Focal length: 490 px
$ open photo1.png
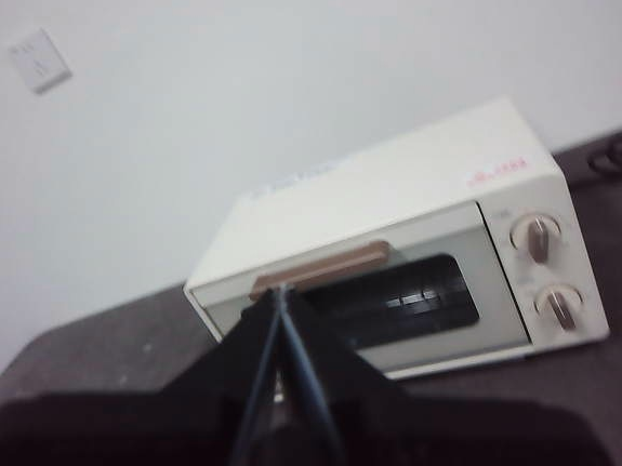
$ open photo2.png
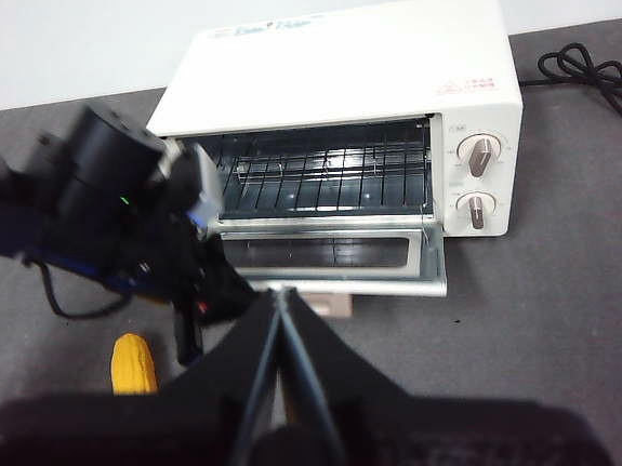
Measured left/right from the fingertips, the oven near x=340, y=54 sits 2.3in to the right.
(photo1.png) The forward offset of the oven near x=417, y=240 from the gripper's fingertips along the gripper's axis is 10.5in.
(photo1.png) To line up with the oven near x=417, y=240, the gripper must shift right.
